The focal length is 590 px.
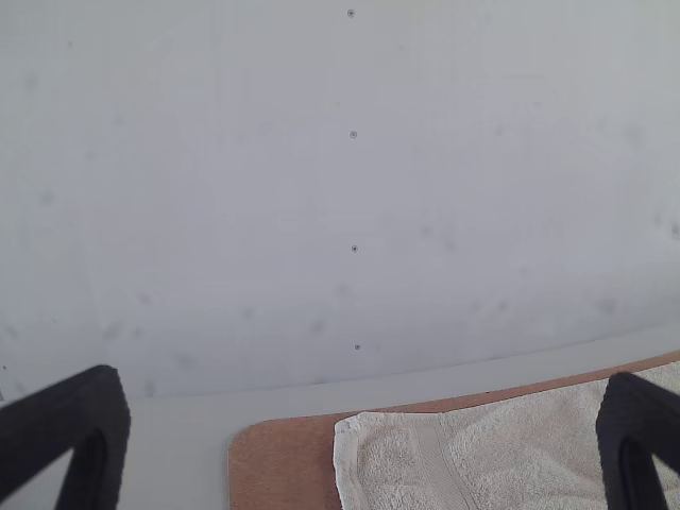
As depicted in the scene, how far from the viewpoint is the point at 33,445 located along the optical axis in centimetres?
6.2

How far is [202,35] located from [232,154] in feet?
0.505

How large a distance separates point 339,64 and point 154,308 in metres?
0.399

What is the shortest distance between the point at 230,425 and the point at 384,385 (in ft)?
0.459

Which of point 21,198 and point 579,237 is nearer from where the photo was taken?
point 21,198

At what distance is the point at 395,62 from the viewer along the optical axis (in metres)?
0.667

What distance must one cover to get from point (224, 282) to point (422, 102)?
0.340 m

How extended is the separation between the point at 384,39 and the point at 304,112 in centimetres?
13.0

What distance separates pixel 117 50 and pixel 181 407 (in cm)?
42.4

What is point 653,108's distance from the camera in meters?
0.745

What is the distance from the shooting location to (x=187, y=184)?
68.6 cm

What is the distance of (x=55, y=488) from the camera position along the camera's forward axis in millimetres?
366

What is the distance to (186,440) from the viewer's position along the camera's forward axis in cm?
43.4

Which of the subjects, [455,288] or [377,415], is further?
[455,288]

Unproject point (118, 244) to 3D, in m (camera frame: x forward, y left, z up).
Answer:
(0.700, 0.321, 0.027)

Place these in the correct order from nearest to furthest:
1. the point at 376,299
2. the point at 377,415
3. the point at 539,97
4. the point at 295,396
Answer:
1. the point at 377,415
2. the point at 295,396
3. the point at 539,97
4. the point at 376,299

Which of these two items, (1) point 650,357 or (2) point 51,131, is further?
(2) point 51,131

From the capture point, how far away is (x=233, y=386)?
31.99 inches

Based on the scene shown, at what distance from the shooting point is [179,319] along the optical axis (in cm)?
75.6

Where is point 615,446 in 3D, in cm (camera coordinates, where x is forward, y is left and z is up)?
(8.8, -4.3, -3.1)

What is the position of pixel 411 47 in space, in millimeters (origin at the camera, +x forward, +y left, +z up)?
(662, -55, 262)

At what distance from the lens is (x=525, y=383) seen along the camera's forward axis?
0.500 m

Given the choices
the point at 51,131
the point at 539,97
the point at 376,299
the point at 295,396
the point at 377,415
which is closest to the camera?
the point at 377,415
